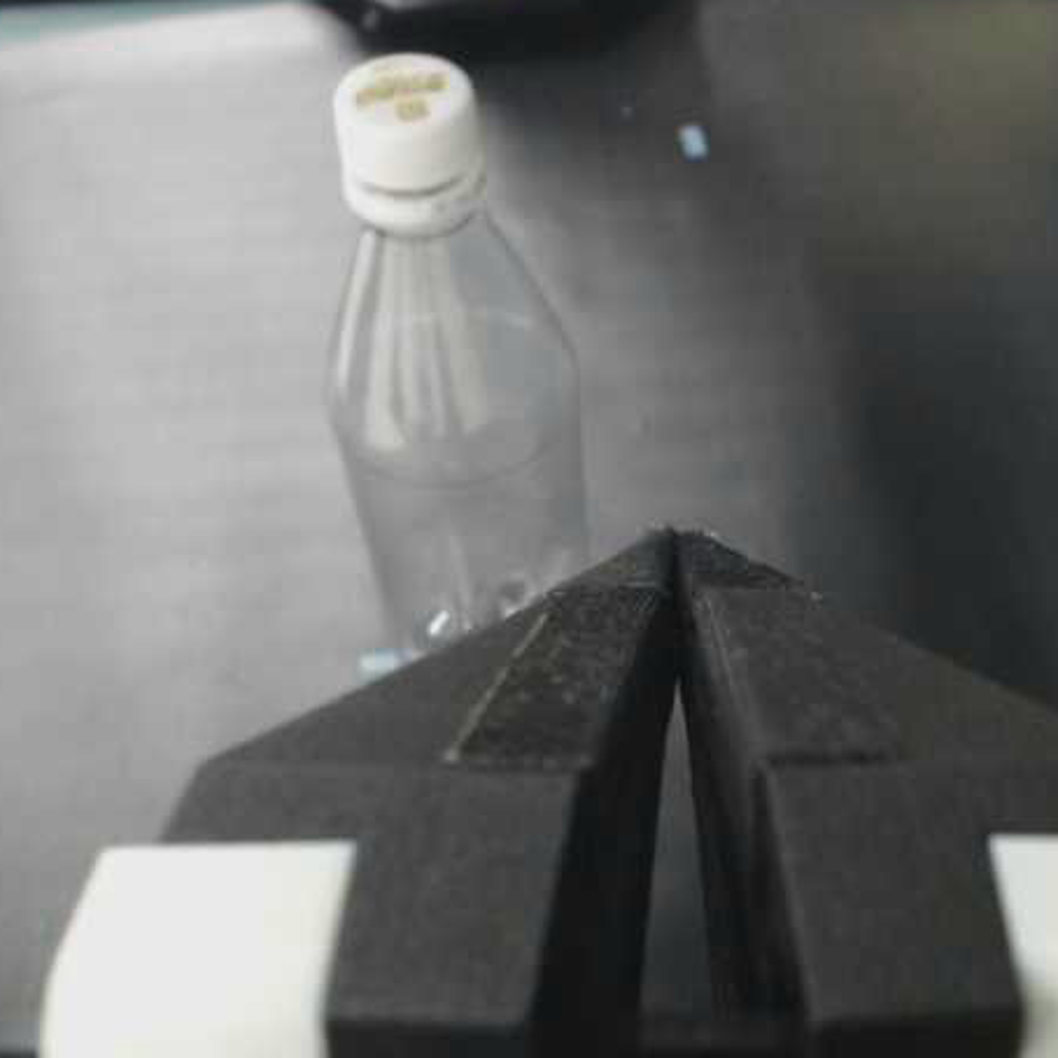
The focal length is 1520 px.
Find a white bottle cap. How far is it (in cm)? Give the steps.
Pixel: (401, 108)
Edge pixels: (397, 54), (420, 232)
Span in pixels = √((420 − 397)² + (232 − 54)²) = 179 px
True span ≈ 4.2 cm
Depth = focal length × true span / span in pixels = 1520 × 4.2 / 179 = 35.7 cm
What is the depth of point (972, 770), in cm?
8.7
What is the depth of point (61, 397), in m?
0.567
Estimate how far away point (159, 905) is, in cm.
7.4
